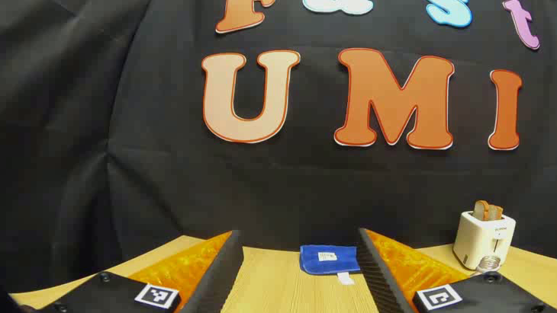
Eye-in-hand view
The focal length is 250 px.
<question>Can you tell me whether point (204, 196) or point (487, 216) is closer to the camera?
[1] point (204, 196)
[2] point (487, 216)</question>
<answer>2</answer>
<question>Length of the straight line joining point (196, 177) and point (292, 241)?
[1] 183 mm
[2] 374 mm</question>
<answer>2</answer>
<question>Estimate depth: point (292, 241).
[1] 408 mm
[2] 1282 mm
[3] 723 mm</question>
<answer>3</answer>
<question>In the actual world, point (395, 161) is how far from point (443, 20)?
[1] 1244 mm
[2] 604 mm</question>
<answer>2</answer>
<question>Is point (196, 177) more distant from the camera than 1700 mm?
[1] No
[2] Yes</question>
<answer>1</answer>
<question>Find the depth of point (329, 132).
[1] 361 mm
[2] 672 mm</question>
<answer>2</answer>
